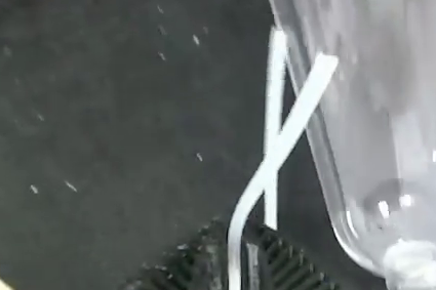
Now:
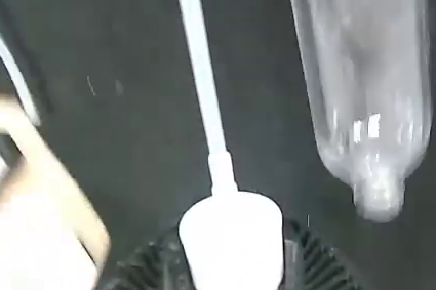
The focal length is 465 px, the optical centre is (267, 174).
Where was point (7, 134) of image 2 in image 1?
out of view
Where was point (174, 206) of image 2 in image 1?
out of view
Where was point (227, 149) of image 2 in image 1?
hidden
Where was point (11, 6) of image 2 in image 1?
out of view
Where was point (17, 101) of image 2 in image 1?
out of view
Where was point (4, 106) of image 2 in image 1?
out of view
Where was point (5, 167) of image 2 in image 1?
out of view
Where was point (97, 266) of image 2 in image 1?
out of view
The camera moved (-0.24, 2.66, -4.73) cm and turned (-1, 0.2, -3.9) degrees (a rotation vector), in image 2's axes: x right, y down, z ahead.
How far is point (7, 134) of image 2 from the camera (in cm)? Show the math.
Same point in image 1: out of view, so can't triangulate
Depth by eye ~ 18.0 cm
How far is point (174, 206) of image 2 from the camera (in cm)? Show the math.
Same point in image 1: out of view, so can't triangulate
Depth by eye ~ 20.4 cm
